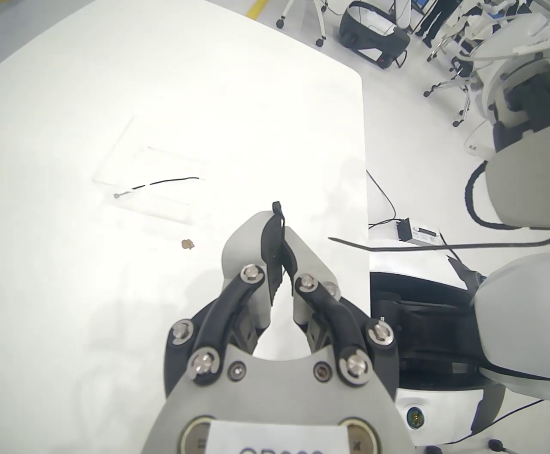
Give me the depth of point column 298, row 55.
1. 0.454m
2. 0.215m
1. 0.454m
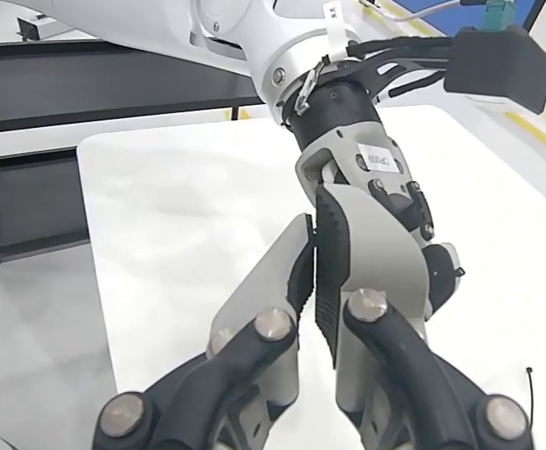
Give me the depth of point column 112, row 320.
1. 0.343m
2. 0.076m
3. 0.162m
1. 0.343m
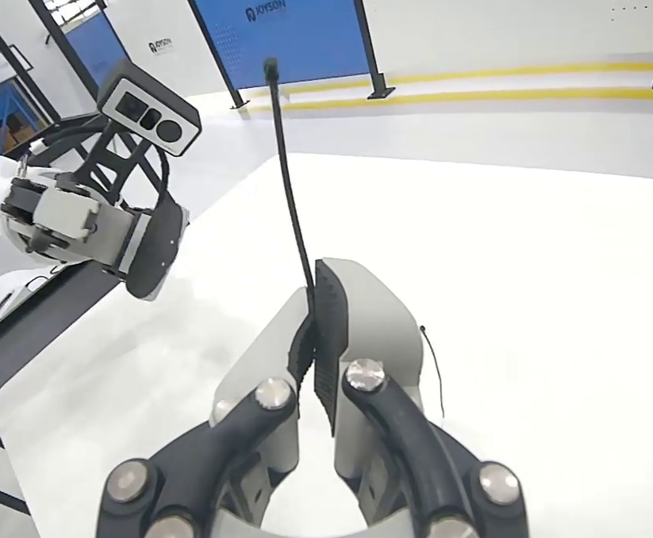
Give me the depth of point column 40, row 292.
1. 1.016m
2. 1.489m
1. 1.016m
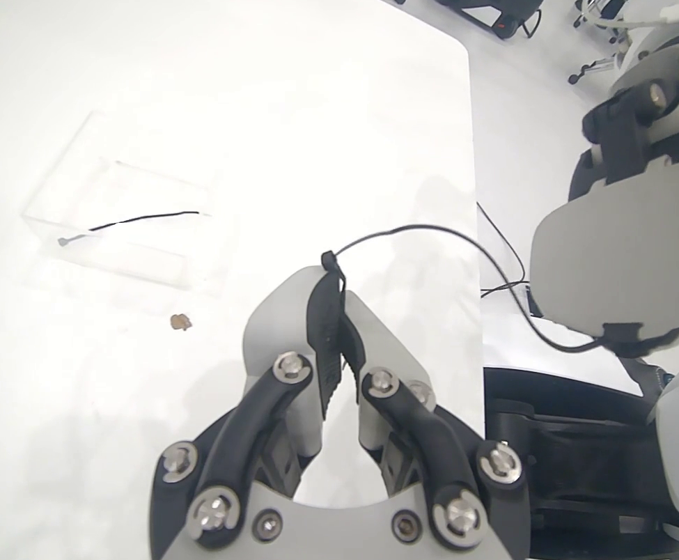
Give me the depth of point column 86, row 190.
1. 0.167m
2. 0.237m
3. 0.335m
2. 0.237m
